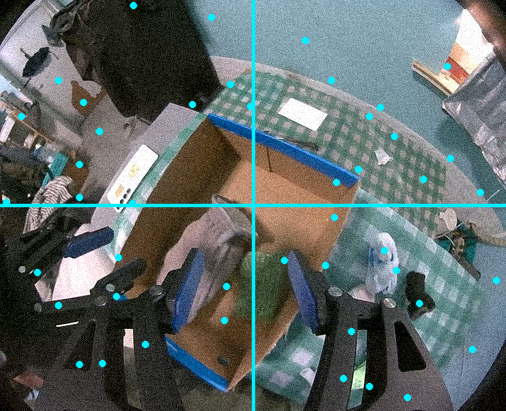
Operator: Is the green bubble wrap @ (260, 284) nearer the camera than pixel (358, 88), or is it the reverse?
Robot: Between the green bubble wrap @ (260, 284) and pixel (358, 88), the one more in the foreground is the green bubble wrap @ (260, 284).
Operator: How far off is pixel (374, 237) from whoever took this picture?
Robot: Pixel (374, 237) is at a depth of 10.7 inches.
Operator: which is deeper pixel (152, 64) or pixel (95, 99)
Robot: Of the pair pixel (152, 64) and pixel (95, 99), the one farther out is pixel (95, 99).
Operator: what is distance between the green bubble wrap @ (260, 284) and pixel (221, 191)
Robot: The real-world distance between the green bubble wrap @ (260, 284) and pixel (221, 191) is approximately 6.7 inches.
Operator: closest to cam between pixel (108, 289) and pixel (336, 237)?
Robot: Of the two, pixel (108, 289) and pixel (336, 237), the one nearest the camera is pixel (108, 289).
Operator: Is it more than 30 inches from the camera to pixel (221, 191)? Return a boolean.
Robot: false
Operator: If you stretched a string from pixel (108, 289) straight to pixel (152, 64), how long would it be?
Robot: The straight-line distance between pixel (108, 289) and pixel (152, 64) is 38.8 inches.
